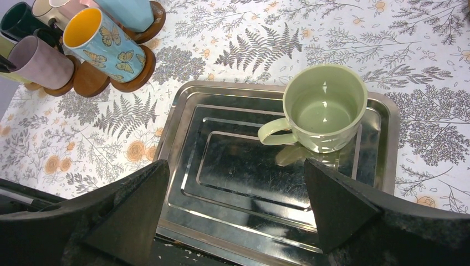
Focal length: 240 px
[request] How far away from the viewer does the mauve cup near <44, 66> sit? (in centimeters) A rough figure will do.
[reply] About 51 centimetres
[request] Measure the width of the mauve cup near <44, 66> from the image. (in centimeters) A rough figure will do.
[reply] About 8 centimetres
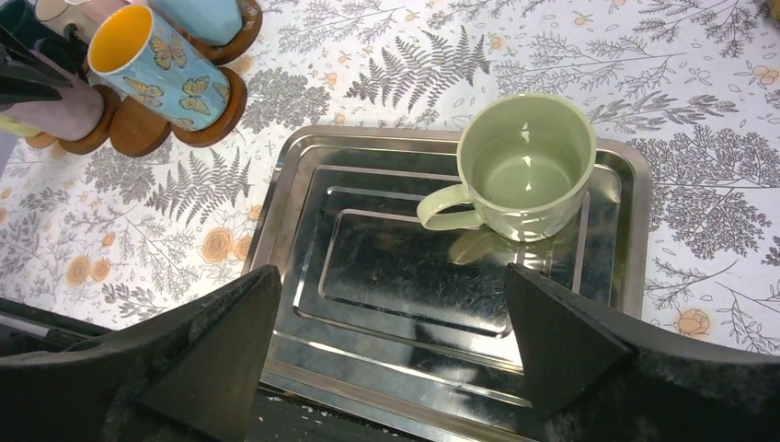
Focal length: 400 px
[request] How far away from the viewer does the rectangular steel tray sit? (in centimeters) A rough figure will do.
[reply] About 34 centimetres
